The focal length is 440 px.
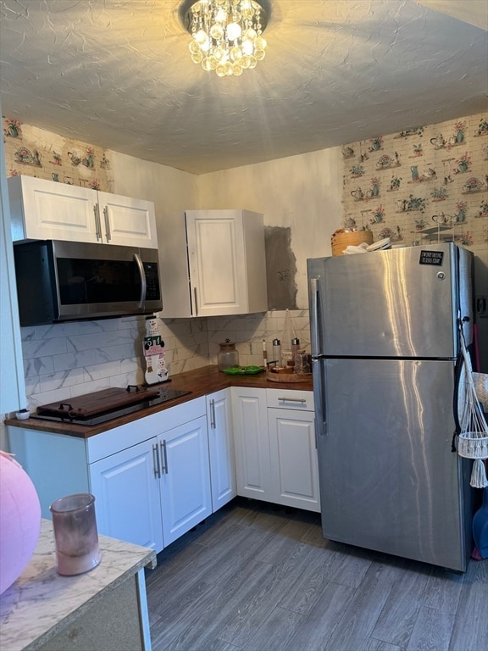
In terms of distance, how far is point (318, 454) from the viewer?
247cm

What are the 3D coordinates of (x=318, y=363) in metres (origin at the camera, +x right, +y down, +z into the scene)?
(0.41, 0.21, 2.41)

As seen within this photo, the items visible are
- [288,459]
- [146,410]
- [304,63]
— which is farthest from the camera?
[288,459]

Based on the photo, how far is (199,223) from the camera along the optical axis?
306cm

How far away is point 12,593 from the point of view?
35.3 inches

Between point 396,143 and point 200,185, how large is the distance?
156cm

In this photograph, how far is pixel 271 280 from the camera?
3432 millimetres

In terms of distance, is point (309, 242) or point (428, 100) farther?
point (309, 242)

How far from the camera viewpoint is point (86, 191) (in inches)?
91.4

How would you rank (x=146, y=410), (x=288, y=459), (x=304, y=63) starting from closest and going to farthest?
(x=304, y=63), (x=146, y=410), (x=288, y=459)

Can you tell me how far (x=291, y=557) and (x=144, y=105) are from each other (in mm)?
2530

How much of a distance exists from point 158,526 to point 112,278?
135 cm

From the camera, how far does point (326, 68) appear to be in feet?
6.50

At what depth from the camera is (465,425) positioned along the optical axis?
204 centimetres

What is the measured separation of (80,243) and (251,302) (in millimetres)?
1347

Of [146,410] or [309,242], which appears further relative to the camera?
[309,242]

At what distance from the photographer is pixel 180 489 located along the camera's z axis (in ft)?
8.25

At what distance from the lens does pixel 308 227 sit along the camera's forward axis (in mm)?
3250

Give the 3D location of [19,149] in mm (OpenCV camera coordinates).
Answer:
(-1206, -943, 2371)

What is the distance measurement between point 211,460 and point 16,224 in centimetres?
172

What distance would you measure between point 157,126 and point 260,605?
2.56 meters

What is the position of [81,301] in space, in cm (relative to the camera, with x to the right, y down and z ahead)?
(-81, -12, 220)

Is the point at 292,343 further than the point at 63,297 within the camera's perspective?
Yes
